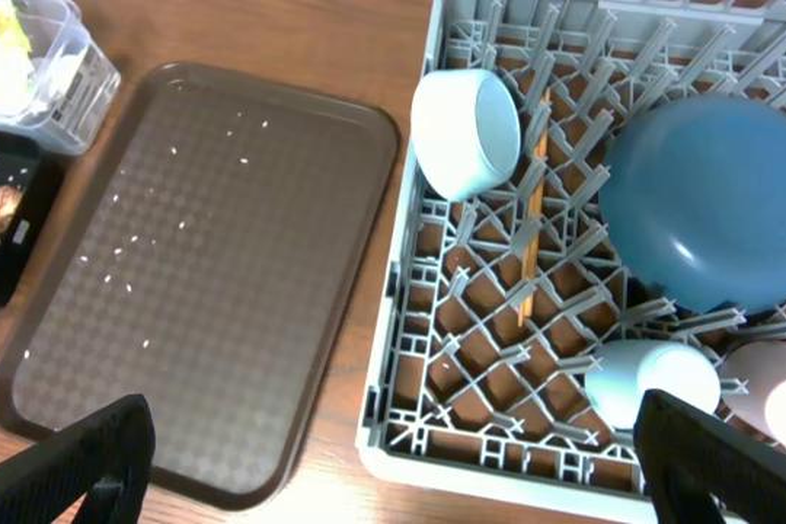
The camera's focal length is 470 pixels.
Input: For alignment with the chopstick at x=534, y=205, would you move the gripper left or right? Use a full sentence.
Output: Aligning the TCP with the chopstick at x=534, y=205 requires a shift to the right.
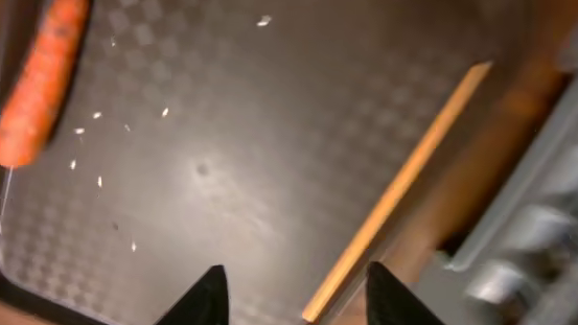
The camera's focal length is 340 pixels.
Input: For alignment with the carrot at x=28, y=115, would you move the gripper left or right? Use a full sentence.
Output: Aligning the TCP with the carrot at x=28, y=115 requires a shift to the left.
